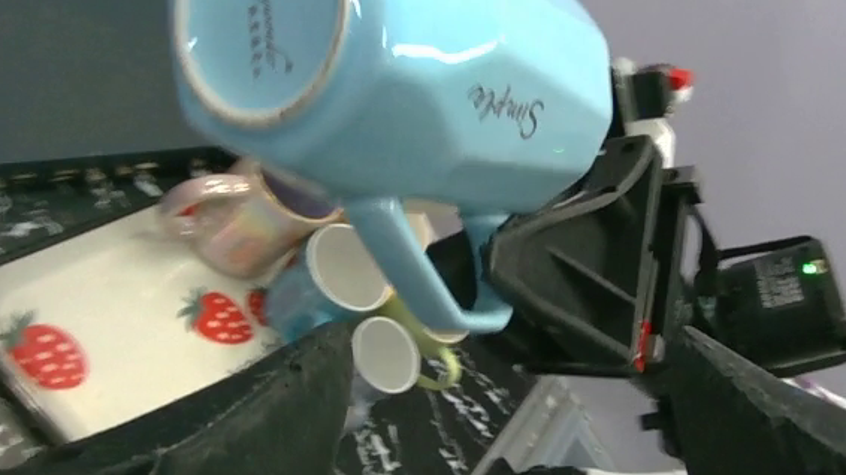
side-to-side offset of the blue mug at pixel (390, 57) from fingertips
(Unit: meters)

left by 0.022 m

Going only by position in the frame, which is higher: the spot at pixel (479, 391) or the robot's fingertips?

the robot's fingertips

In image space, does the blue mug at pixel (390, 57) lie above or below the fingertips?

above

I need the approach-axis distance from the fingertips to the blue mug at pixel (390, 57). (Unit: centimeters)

2.7 cm

